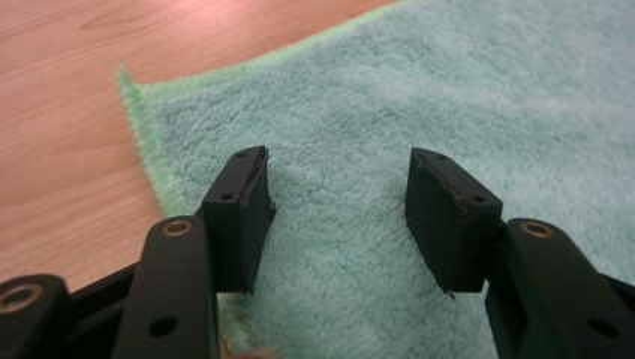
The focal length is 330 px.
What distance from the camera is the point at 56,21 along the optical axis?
0.459 ft

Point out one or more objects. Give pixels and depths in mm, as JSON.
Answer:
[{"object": "cloth", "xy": [418, 96], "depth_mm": 118}]

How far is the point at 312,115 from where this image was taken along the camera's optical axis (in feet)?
0.375

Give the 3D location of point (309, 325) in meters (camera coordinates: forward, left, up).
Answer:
(0.085, 0.002, -0.038)

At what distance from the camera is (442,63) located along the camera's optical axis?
0.125 meters

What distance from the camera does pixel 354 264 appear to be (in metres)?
0.091

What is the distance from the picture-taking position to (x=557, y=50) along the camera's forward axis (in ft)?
0.431

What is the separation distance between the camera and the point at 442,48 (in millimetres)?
128

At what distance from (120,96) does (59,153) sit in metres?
0.030

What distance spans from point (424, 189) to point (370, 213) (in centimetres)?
1.8

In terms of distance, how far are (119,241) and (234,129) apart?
0.170 ft

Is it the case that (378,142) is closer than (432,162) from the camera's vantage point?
No

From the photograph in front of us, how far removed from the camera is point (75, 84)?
12.7 centimetres

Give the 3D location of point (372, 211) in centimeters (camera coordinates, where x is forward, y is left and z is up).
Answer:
(9.9, -1.6, -1.0)

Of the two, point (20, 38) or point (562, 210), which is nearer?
point (562, 210)

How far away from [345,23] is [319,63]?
0.029 meters

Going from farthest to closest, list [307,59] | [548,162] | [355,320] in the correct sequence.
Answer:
[307,59] > [548,162] > [355,320]

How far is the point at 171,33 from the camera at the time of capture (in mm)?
139
